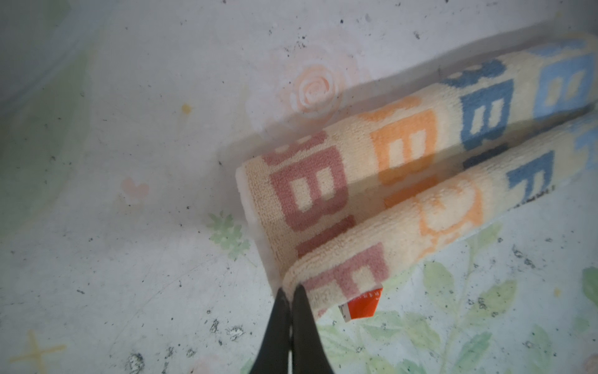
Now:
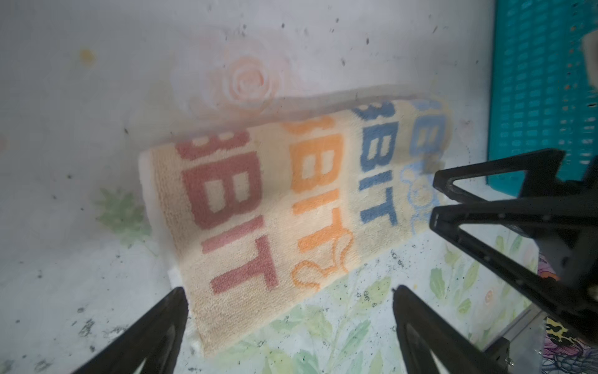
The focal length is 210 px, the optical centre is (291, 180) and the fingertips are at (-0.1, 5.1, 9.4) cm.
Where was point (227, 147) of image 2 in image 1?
[306, 147]
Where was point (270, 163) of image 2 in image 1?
[352, 154]
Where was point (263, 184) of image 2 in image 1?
[347, 177]
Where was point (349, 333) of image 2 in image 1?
[463, 345]
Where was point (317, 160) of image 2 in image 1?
[406, 145]
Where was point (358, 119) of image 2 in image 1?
[452, 89]
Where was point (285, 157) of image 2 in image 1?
[367, 146]
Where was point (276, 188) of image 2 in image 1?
[362, 180]
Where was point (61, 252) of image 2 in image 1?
[190, 267]
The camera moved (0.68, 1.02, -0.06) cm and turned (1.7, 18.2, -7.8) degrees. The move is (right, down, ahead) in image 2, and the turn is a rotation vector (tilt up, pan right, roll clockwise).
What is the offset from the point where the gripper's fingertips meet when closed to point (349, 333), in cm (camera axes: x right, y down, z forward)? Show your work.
Match in image 1: (463, 345)
Lens distortion: small
Without the rotation = (463, 345) rotated by (-1.7, -18.2, 7.8) degrees = (355, 342)
Shift in y = 342 − 333 = 9 px, too small to triangulate
Depth ≈ 21.5 cm
Right of the camera ≈ 6.0 cm
Down from the camera ≈ 14.7 cm
From the fingertips = (right, down, depth) − fingertips = (6.0, 14.7, 21.5) − (-0.1, 5.1, 9.4) = (6.1, 9.6, 12.1) cm
Between the fingers? no
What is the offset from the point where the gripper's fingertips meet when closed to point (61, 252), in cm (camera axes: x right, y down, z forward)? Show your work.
Match in image 1: (190, 267)
Lens distortion: small, but non-square pixels can throw off triangulation
Depth ≈ 11.5 cm
Right of the camera ≈ -12.6 cm
Down from the camera ≈ 3.7 cm
From the fingertips = (right, down, depth) − fingertips = (-12.6, 3.7, 11.5) − (-0.1, 5.1, 9.4) = (-12.5, -1.4, 2.1) cm
Between the fingers? no
